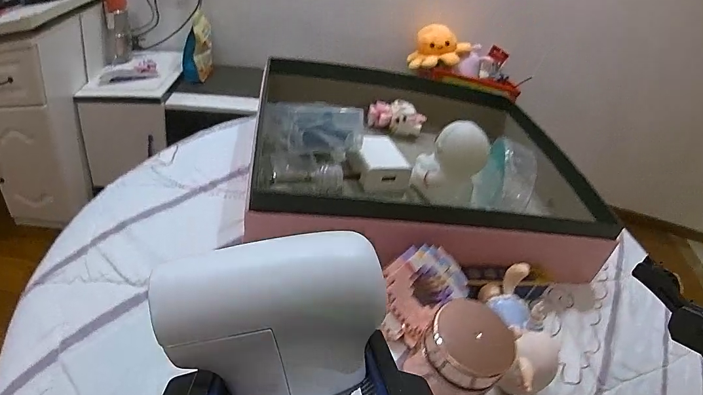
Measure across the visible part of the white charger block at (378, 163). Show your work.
Actual size ≈ 4.7 cm
Opposite edges: (351, 163), (409, 163)
Size in the image = 409 - 351 = 58 px
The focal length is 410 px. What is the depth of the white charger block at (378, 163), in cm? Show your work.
Distance from the camera = focal length * actual size / size in the image = 410 * 4.7 / 58 = 33.2 cm
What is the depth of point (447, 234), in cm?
22.8
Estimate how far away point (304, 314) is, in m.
0.09
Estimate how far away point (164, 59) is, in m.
1.23
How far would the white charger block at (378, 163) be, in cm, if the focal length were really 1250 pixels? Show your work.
Distance from the camera = focal length * actual size / size in the image = 1250 * 4.7 / 58 = 101.3 cm
